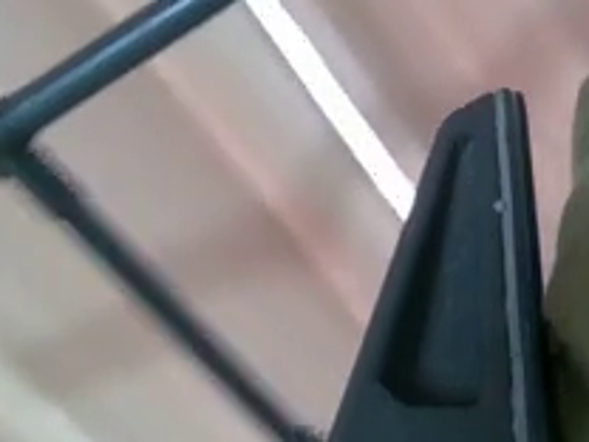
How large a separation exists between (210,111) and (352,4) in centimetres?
14.9

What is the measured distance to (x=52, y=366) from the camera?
2.993ft

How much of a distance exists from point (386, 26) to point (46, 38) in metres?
0.254

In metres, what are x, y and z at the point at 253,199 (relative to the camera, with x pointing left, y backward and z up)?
(0.032, -0.834, 0.020)

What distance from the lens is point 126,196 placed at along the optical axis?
818 millimetres

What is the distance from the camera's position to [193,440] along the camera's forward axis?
0.971 meters

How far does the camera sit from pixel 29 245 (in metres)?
0.848

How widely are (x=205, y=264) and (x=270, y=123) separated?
15.3 cm

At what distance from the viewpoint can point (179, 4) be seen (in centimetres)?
43.9

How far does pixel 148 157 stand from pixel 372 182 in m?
0.185

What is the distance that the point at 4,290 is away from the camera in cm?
86.7

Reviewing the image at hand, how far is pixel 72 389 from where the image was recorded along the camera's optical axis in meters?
0.927

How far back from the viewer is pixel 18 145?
47.1 centimetres

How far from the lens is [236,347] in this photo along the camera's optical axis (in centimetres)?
89.7

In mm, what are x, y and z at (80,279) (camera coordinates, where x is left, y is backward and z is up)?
(181, -869, -48)

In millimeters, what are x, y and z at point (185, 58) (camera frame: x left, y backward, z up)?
(82, -753, 130)
